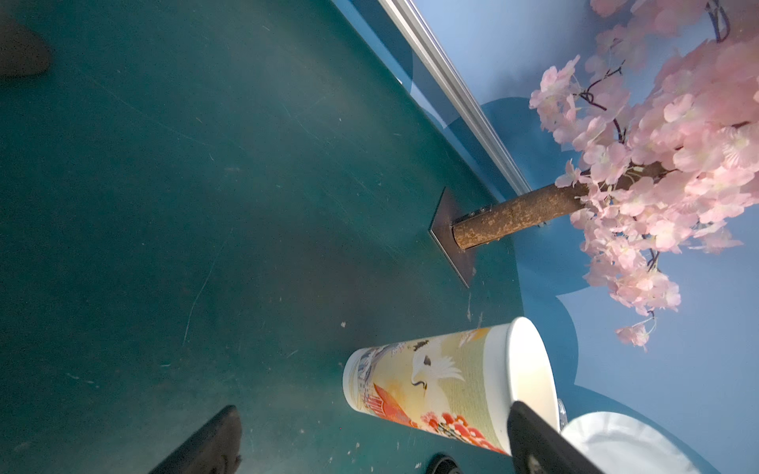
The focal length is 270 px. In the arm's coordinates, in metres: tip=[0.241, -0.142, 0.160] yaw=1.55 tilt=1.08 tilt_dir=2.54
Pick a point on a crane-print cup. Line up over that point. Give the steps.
Crane-print cup: pixel (446, 384)
Spot straight below the gripper: (227, 376)
Gap right in the picture ≈ 0.100 m
Gap up in the picture ≈ -0.004 m
Picture right, in the arm's axes = (cos(yaw), sin(yaw)) = (cos(1.55), sin(1.55)) = (0.021, 1.000)
Picture up, in the arm's axes = (-sin(yaw), cos(yaw)) = (-1.000, 0.021)
Move = gap right × picture right + gap up × picture up = 0.100 × (0.021, 1.000) + (-0.004) × (-1.000, 0.021) = (0.006, 0.100) m
New position = tip + move = (0.241, -0.142) + (0.006, 0.100) = (0.247, -0.042) m
Length of the move = √(0.006² + 0.100²) = 0.100 m
Lined up already (within 0.02 m)? 0.100 ≥ 0.02, so no
